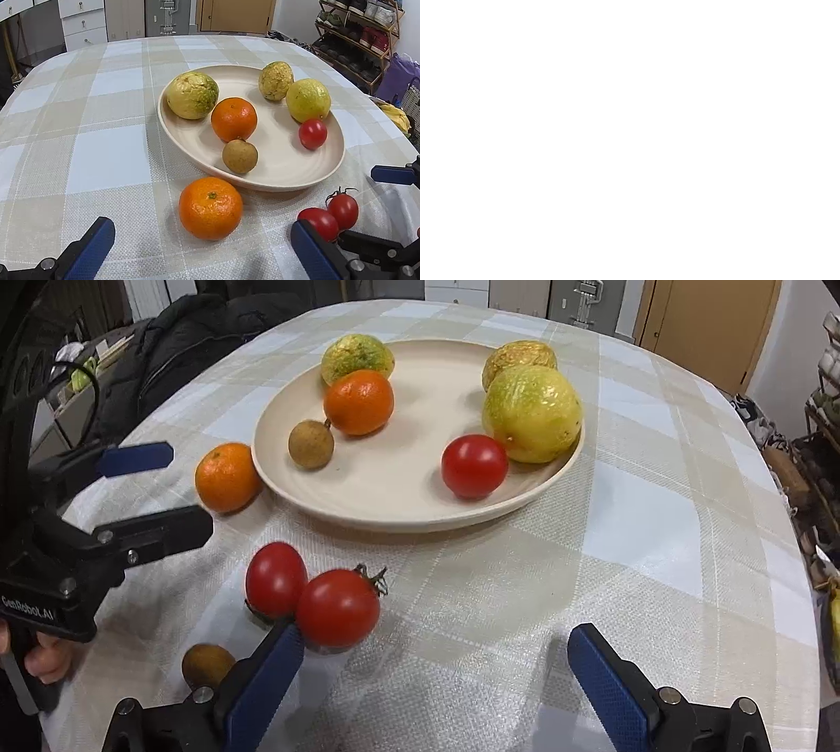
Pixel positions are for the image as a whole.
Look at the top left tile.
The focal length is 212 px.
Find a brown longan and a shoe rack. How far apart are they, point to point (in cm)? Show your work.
Brown longan: at (240, 155), depth ≈ 15.6 cm
Shoe rack: at (358, 21), depth ≈ 96.8 cm
Difference across the image ≈ 149.3 cm
Depth difference = 96.8 − 15.6 = 81.2 cm
Straight-line distance = √(difference across the image² + depth difference²) = √(149.3² + 81.2²) = 170.0 cm
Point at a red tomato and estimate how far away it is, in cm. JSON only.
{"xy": [312, 133], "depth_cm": 18.5}
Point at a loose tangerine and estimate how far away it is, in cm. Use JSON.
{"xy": [210, 207], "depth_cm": 11.7}
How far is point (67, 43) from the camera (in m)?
1.182
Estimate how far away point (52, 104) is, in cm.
22.8
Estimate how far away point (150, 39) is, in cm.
40.7
